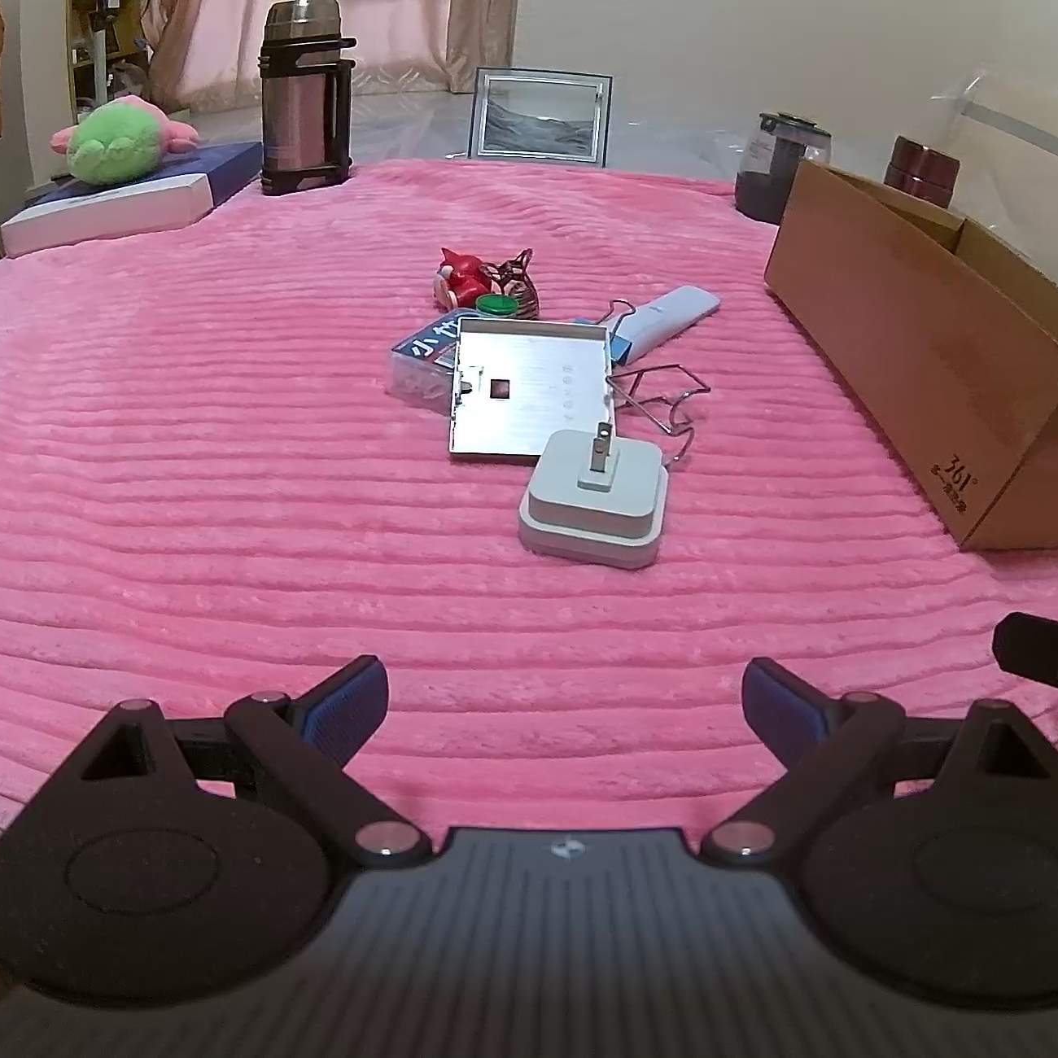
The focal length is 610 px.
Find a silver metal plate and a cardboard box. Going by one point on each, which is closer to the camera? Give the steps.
Silver metal plate: at (530, 380), depth ≈ 33.3 cm
Cardboard box: at (1027, 420), depth ≈ 24.1 cm
Comparison: 24.1 < 33.3
Answer: cardboard box
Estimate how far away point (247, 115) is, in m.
1.57
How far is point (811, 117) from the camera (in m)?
1.27
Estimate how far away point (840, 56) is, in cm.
114.1
